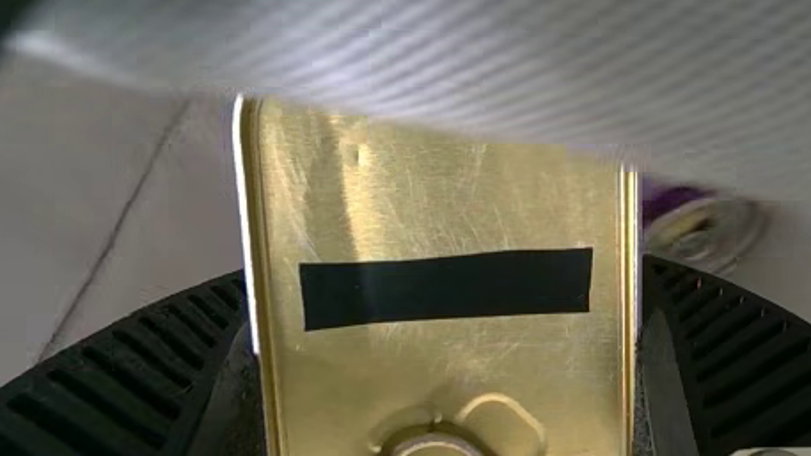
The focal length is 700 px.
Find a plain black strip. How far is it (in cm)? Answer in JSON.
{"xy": [519, 281], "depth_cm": 10.1}
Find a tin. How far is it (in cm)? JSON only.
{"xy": [444, 281], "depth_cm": 9.9}
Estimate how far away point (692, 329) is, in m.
0.096
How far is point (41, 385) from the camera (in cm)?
8.0
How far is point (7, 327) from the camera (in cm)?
28.3
